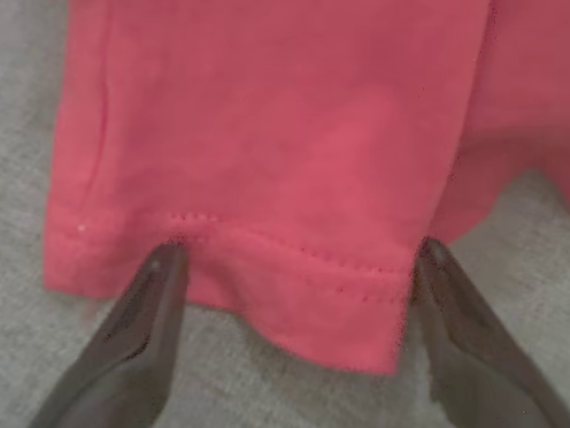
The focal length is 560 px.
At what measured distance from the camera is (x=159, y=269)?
0.093 metres

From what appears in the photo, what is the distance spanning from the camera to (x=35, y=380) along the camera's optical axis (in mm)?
96

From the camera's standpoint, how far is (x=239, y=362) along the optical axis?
0.096 meters

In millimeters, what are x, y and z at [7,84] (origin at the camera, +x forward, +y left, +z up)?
(116, 57, 27)

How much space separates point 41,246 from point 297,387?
53 millimetres

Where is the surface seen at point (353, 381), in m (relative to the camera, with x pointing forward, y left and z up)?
(0.095, -0.012, -0.028)

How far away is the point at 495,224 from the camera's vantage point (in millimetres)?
104

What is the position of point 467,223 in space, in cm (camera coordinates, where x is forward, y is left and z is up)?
(10.2, -3.3, -0.2)

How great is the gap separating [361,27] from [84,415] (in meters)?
0.060

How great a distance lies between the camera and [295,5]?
0.071 m

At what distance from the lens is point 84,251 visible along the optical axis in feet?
0.326

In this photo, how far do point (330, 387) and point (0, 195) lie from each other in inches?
2.79

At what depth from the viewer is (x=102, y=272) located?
101 mm

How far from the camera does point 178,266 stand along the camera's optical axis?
3.74 inches

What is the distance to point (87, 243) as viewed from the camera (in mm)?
99
